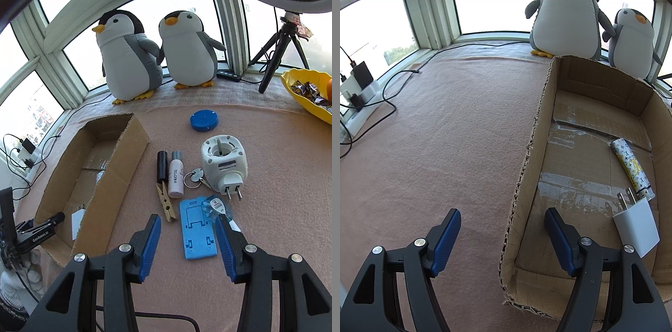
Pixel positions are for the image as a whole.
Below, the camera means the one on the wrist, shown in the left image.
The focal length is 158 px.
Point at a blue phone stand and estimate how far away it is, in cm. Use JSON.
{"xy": [198, 230], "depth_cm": 17.9}
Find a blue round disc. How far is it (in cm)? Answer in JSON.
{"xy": [204, 120], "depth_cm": 25.9}
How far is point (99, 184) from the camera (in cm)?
17.4
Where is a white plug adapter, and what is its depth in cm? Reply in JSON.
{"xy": [224, 161], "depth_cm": 16.4}
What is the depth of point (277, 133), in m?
0.23
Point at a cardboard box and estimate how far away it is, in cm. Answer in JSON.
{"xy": [125, 163], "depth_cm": 22.2}
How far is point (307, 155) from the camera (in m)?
0.19
